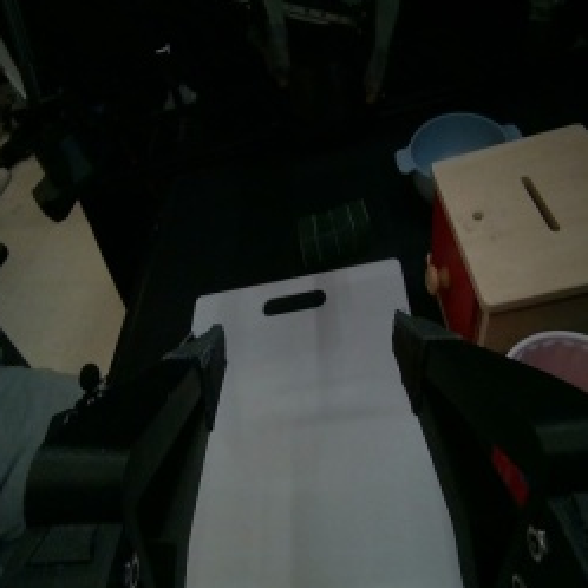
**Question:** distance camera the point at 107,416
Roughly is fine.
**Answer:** It's about 8 centimeters away.

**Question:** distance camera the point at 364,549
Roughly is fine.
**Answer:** It's about 28 centimeters away.

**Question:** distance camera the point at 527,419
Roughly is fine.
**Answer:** It's about 8 centimeters away.

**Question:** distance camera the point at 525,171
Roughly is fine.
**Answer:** It's about 33 centimeters away.

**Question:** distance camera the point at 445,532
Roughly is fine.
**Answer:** It's about 28 centimeters away.

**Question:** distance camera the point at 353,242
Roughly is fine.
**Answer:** It's about 45 centimeters away.

